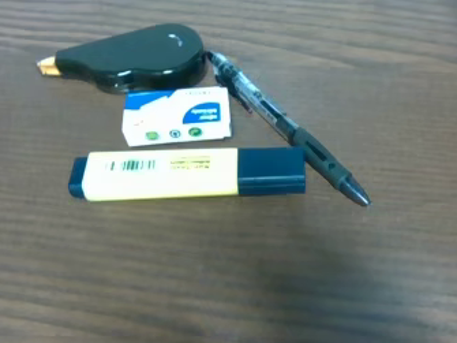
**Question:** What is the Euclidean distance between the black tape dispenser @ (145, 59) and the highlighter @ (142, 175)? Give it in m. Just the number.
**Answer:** 0.082

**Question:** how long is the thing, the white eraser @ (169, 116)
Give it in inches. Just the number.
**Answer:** 2.2

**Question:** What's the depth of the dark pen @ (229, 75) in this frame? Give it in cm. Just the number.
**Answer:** 26.0

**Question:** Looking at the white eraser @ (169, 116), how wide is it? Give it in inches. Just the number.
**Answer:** 1.1

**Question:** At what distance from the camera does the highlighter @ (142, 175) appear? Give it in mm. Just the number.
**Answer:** 215

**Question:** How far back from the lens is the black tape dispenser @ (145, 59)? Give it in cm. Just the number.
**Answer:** 25.3

